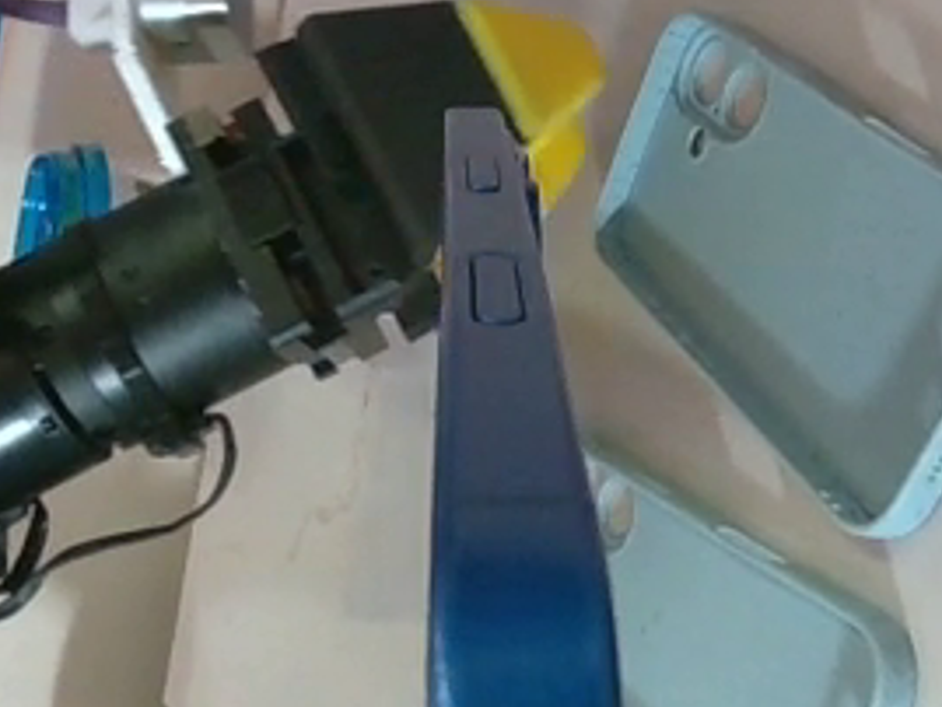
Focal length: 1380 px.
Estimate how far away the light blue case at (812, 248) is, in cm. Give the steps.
Actual span ≈ 7.5 cm
Opposite edges: (722, 388), (890, 129)
Apparent span = √((890 − 722)² + (388 − 129)²) = 309 px
Depth = focal length × actual span ÷ apparent span = 1380 × 7.5 ÷ 309 = 33.5 cm
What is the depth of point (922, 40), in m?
0.301
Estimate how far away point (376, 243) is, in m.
0.307
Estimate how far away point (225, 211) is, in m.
0.308
